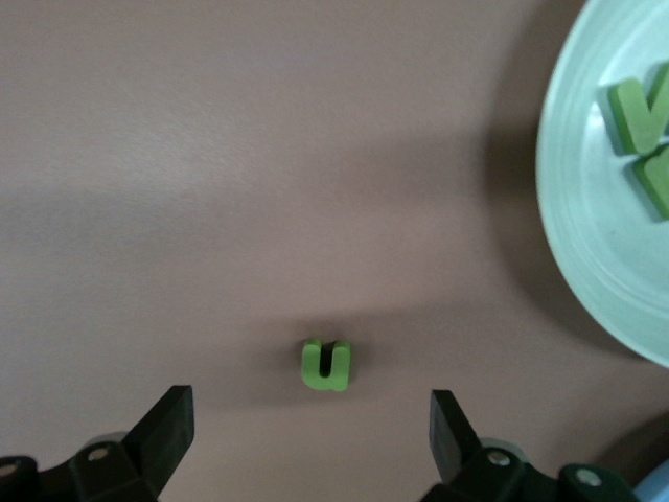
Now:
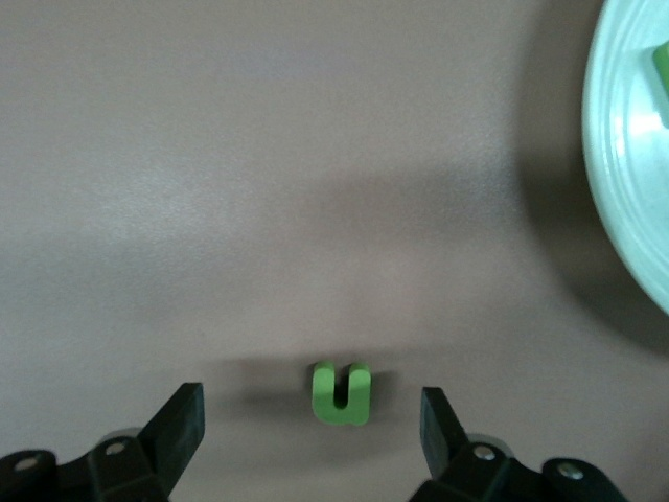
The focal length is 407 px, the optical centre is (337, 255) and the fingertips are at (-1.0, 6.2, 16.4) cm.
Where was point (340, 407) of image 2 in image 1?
[324, 376]
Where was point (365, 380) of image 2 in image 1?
[346, 354]
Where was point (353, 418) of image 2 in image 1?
[335, 385]
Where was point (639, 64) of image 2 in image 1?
[595, 97]
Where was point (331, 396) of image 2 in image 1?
[317, 367]
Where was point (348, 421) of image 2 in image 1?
[330, 387]
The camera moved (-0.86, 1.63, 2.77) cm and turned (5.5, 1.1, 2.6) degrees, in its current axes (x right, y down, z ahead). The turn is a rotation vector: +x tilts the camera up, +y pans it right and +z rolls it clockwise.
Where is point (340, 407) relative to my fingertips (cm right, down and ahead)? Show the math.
In image 1: (324, 376)
Lens distortion: small
Corrected for the turn = (324, 376) rotated by (-5.5, -1.1, -2.6) degrees = (322, 421)
Shift in x = 322 - 340 = -18 px
Pixels from centre = 322 - 337 = -15 px
Depth = (focal length * move right - pixels from centre * move ahead) / shift = (407 * (-0.86) - (-15) * 2.77) / (-18) = (-350.02 - (-41.55)) / (-18) = -308.47 / (-18) = 17.1 cm
Right of the camera = (x - centre x) * depth / focal length = (340 - 337) * 17.1 / 407 = 0.1 cm
Down from the camera = (y - centre y) * depth / focal length = (407 - 255) * 17.1 / 407 = 6.4 cm
Offset = (right, down, depth) - fingertips = (0.1, 6.4, 17.1) - (-1.0, 6.2, 16.4) = (1.1, 0.2, 0.7) cm
Between the fingers? maybe
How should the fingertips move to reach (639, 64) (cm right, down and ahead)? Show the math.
In image 1: (595, 97)
Lens distortion: small
Corrected for the turn = (595, 97) rotated by (-5.5, -1.1, -2.6) degrees = (570, 131)
Shift in x = 570 - 639 = -69 px
Pixels from centre = 570 - 337 = 233 px
Depth = (focal length * move right - pixels from centre * move ahead) / shift = (407 * (-0.86) - 233 * 2.77) / (-69) = (-350.02 - 645.41) / (-69) = -995.43 / (-69) = 14.4 cm
Right of the camera = (x - centre x) * depth / focal length = (639 - 337) * 14.4 / 407 = 10.7 cm
Down from the camera = (y - centre y) * depth / focal length = (64 - 255) * 14.4 / 407 = -6.8 cm
Offset = (right, down, depth) - fingertips = (10.7, -6.8, 14.4) - (-1.0, 6.2, 16.4) = (11.7, -13.0, -2.0) cm
Between the fingers? no
